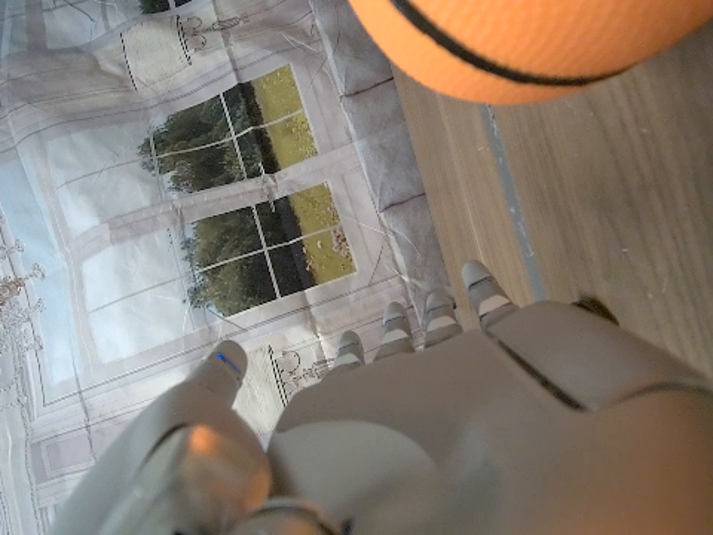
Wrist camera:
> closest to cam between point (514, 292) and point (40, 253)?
Point (514, 292).
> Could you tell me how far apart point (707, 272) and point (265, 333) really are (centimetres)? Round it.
45 centimeters.
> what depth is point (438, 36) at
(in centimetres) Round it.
8 centimeters.
